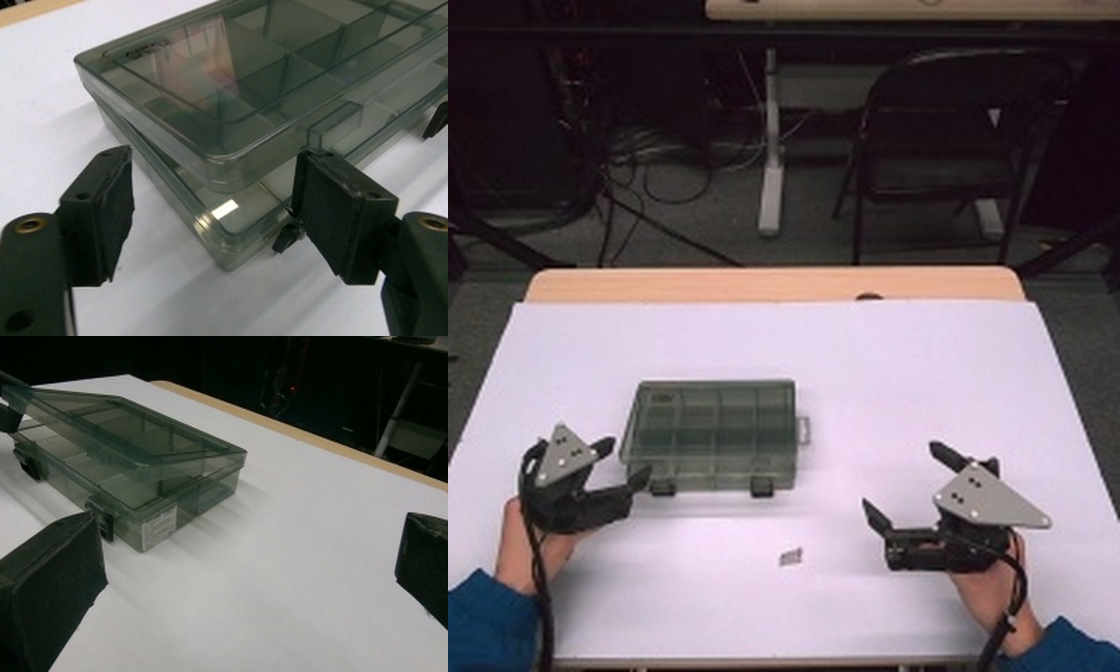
**Question:** Depth to point (275, 309), please.
**Answer:** 0.127 m.

**Question:** which of point (85, 215) and point (90, 38) does the camera see from farther away
**Answer:** Point (90, 38).

**Question:** Kindly provide the distance between point (85, 215) and point (280, 140).
**Answer:** 0.059 m.

**Question:** Which one is deeper in the image, point (93, 111) or point (280, 140)?
**Answer:** Point (93, 111).

**Question:** Now find how far point (68, 126) is from point (275, 309).
**Answer:** 0.163 m.

**Question:** As seen in the photo, which lies farther from the camera: point (406, 289) or point (68, 126)?
**Answer:** Point (68, 126).

